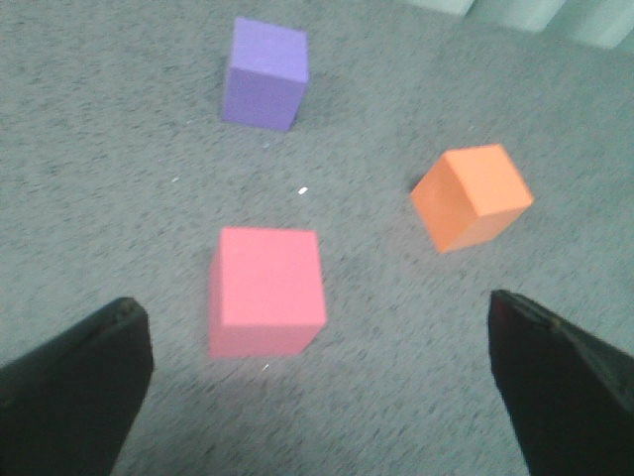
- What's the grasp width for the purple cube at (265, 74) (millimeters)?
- ~61 mm
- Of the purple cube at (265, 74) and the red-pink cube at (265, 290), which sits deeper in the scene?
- the purple cube
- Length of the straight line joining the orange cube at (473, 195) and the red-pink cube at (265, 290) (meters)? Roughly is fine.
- ~0.18 m
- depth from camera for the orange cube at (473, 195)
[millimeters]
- ~369 mm
